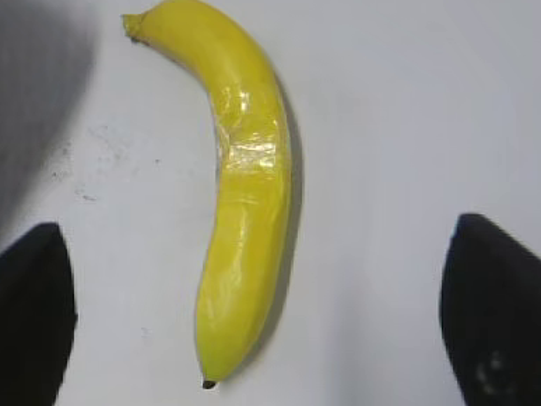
### delta depth point 292,93 vs point 526,329?
approximately 24.2 centimeters

### Of point 474,317 and the banana at pixel 241,181, which lies nearer to the camera?
point 474,317

### What's the as-the-crow-flies distance from the banana at pixel 241,181 to point 474,317?
approximately 19.3 centimeters

### Does the gap between the lens and point 162,73 exceed 20 centimeters? Yes or no?
yes

### Need to know if point 65,7 is further from the camera than point 7,312. Yes or no?
yes

### What is the depth value of point 487,199?
approximately 31.9 centimeters

### Distance between point 65,7 and point 7,312 please
approximately 28.7 centimeters

